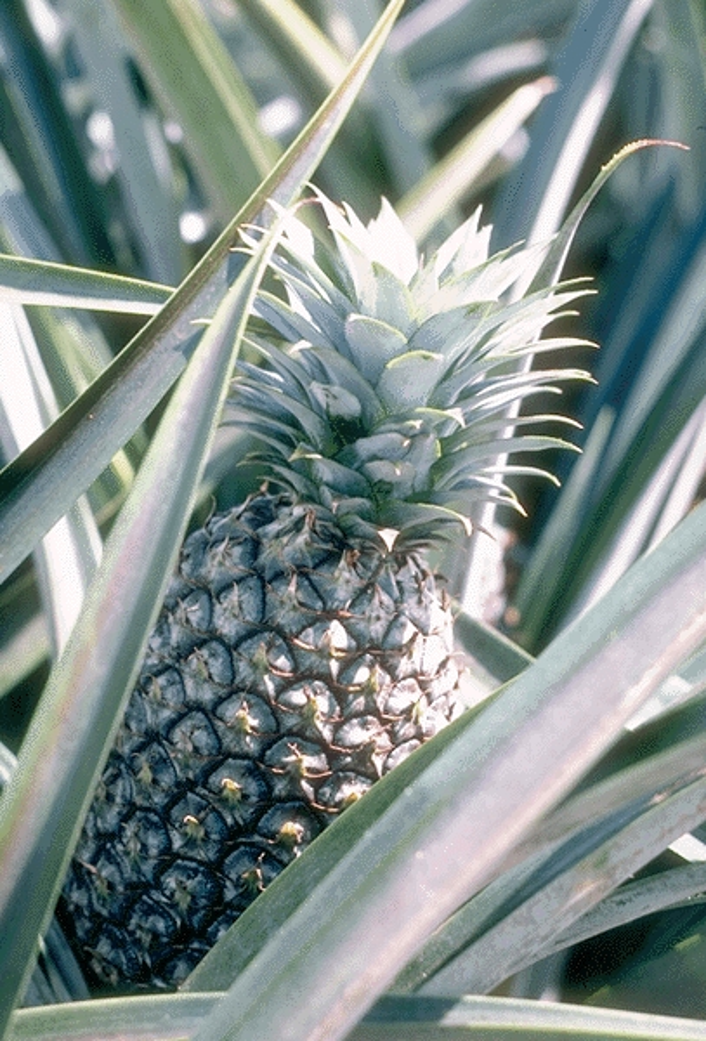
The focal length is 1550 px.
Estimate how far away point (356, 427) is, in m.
0.54
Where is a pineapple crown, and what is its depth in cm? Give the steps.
Position in the image: (399, 372)
Edge pixels: (340, 524), (476, 212)
Apparent size = √((476 − 340)² + (524 − 212)²) = 340 px
Physical size ≈ 11.7 cm
Distance = focal length × physical size / apparent size = 1550 × 11.7 / 340 = 53.3 cm
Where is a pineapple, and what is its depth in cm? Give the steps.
Position in the image: (313, 583)
Edge pixels: (132, 986), (472, 222)
Apparent size = √((472 − 132)² + (986 − 222)²) = 836 px
Physical size ≈ 28.8 cm
Distance = focal length × physical size / apparent size = 1550 × 28.8 / 836 = 53.4 cm
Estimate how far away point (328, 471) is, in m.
0.53
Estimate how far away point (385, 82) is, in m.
0.75
